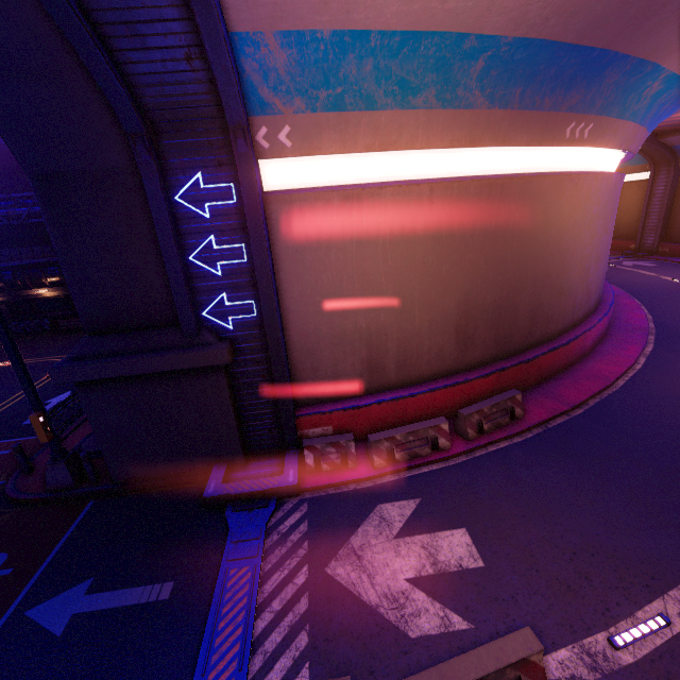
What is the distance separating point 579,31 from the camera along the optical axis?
7793mm

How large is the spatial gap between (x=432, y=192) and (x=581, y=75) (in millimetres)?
4919

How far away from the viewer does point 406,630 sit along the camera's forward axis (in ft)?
20.0

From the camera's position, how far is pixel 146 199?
8039 mm

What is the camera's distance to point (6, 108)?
6.80 meters

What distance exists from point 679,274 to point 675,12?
28.5m

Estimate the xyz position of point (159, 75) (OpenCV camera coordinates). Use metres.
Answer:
(-3.48, -5.10, 6.57)

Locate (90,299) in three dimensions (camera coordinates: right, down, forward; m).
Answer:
(-6.35, -1.04, 8.67)

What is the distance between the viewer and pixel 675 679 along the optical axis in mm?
5184

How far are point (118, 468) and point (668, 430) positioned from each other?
16569 millimetres

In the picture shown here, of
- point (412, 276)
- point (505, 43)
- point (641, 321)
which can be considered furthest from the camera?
point (641, 321)

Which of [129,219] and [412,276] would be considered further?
[412,276]

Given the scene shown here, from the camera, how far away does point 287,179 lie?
29.7 feet

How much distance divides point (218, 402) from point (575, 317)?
15.3 metres

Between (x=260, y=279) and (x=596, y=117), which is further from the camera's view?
(x=596, y=117)

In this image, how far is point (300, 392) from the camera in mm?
10828

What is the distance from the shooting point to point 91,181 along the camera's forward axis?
7.81 m

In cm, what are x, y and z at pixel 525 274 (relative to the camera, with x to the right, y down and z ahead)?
(662, -233, 1214)

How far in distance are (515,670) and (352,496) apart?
4.72 m

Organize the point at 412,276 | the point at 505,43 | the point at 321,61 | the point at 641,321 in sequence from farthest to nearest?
the point at 641,321 → the point at 412,276 → the point at 505,43 → the point at 321,61

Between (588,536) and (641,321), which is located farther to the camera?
(641,321)

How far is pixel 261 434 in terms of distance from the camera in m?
10.4

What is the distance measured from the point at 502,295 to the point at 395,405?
542 centimetres
